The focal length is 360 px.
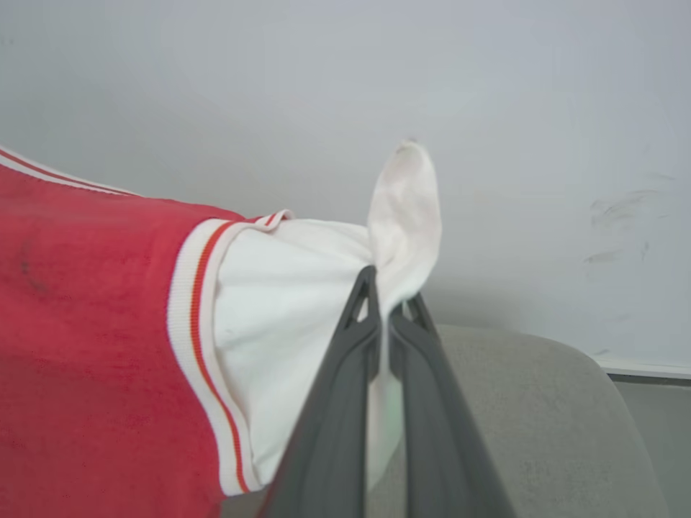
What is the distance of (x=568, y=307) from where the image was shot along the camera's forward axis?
580mm

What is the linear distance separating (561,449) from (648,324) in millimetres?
442

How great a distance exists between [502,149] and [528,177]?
0.183 feet

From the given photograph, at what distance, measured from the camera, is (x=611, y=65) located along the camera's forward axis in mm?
325

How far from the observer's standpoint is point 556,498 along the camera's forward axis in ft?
0.98

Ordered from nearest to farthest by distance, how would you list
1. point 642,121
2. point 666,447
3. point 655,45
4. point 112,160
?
point 655,45 → point 642,121 → point 112,160 → point 666,447

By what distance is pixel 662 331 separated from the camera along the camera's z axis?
60.6 cm

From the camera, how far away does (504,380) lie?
0.39m

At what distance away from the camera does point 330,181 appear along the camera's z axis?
456 mm

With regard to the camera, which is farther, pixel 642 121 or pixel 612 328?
pixel 612 328

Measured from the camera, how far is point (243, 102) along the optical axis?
39.7 centimetres

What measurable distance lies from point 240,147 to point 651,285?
0.66 meters

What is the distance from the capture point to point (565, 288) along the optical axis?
1.799ft

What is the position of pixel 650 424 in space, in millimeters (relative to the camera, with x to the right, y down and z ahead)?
(601, 330, 622)

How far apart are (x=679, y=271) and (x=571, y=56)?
419 mm

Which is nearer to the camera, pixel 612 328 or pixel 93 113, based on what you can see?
pixel 93 113

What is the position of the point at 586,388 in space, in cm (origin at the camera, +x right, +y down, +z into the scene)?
(28.8, 15.6, 39.1)

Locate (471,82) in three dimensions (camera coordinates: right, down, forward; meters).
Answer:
(0.132, -0.187, 0.354)

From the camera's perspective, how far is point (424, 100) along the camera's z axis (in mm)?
373

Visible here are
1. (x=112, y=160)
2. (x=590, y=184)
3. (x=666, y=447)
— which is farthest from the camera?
(x=666, y=447)

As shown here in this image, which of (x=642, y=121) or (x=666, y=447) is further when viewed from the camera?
(x=666, y=447)

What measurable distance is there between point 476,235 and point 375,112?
8.97 inches

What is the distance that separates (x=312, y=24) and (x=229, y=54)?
92 mm
